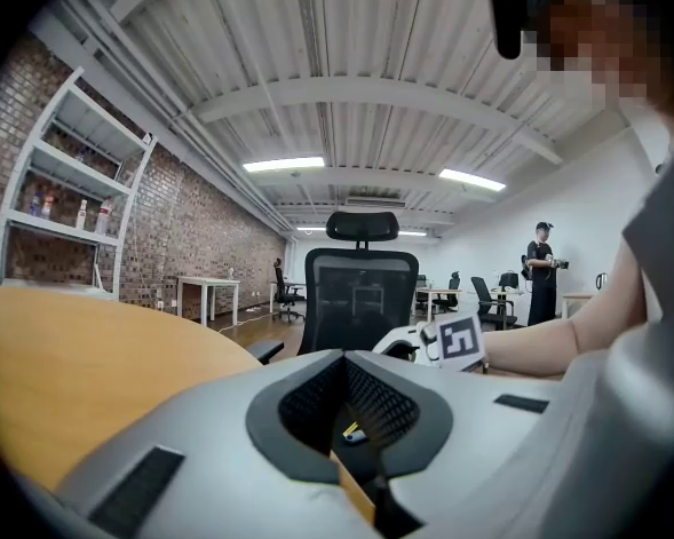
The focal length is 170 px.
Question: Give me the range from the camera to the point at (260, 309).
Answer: Around 3.572 m.

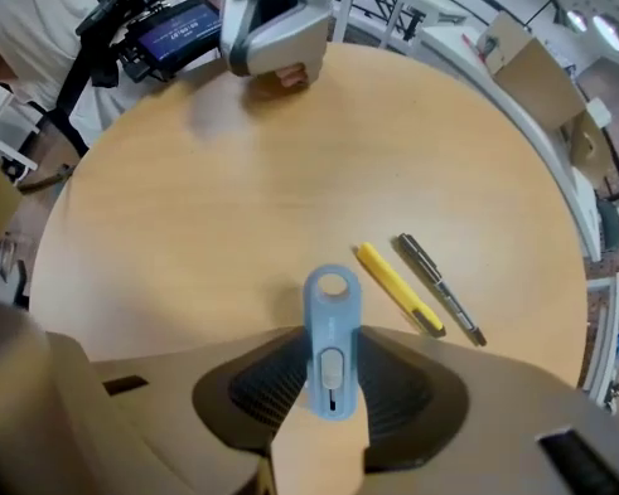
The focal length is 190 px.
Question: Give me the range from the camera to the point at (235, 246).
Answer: Around 0.138 m.

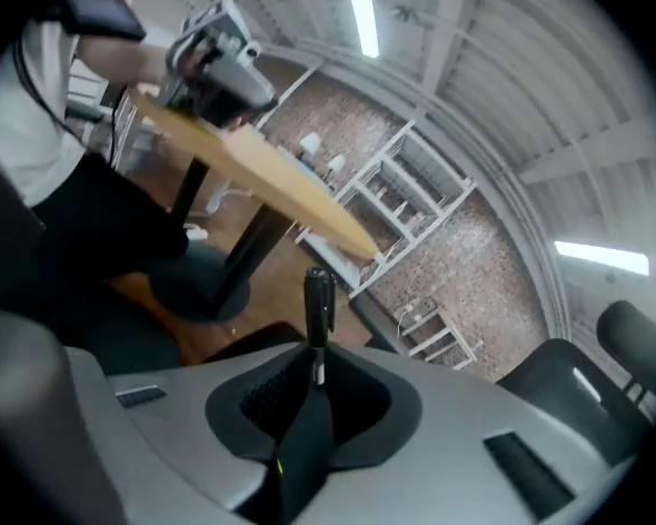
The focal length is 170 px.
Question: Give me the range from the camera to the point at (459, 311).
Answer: Around 2.103 m.

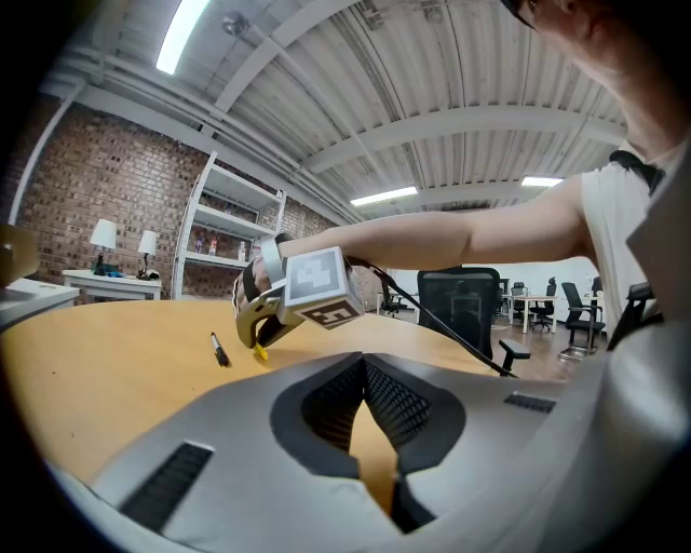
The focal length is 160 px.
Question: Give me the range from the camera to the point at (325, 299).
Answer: Around 0.147 m.

